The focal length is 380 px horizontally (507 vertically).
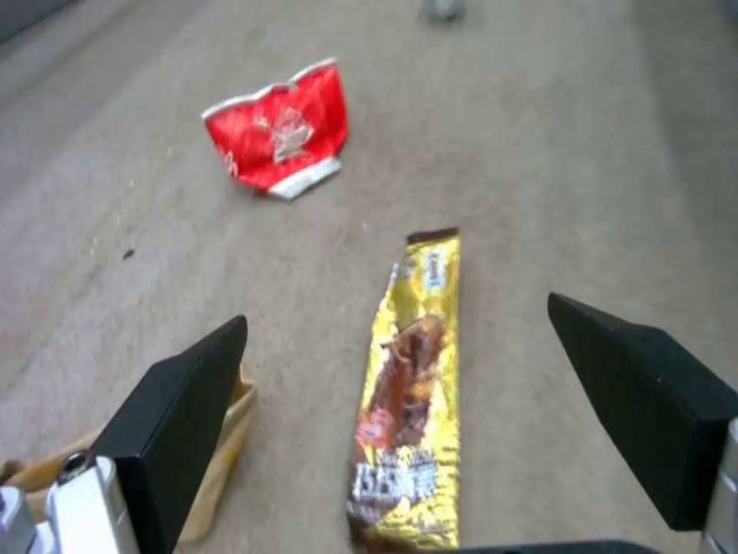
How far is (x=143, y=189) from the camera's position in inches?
17.57

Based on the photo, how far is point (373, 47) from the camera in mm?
580

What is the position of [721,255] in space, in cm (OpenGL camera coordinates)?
(30.9, 1.1, -32.8)

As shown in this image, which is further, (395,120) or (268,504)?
(395,120)

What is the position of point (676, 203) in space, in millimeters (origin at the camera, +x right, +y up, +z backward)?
(300, 50, -363)

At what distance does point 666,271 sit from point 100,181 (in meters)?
0.611

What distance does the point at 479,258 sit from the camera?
349mm

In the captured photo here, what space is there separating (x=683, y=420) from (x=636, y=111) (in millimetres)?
477

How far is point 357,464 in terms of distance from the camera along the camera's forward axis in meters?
0.250

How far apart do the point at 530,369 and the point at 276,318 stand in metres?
0.212

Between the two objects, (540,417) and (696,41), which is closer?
(540,417)

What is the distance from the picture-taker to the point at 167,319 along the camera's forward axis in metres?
0.344

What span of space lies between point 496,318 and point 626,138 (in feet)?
0.835

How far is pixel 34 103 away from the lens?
582 millimetres

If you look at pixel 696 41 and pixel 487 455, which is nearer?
pixel 487 455

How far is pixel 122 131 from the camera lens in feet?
1.695

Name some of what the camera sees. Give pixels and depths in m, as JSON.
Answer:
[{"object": "snack bar wrapper", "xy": [415, 392], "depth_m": 0.265}]

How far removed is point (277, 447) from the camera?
275mm
